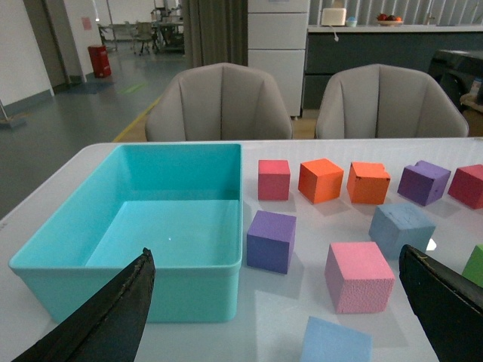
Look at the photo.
Operator: Tool tip moves 200 millimetres along its heading. Still short of the pale blue block located at column 329, row 342 afterwards? Return a boolean.
Robot: false
Operator: Before grasping the purple block located at column 270, row 235, does the gripper need to go left? Return a boolean.
Robot: false
Operator: Per the end effector's camera, does it need to go up or down to point at the pale blue block located at column 329, row 342?
Robot: down
Operator: Figure out whether the pale blue block located at column 329, row 342 lies left or right of the hand.
Robot: right
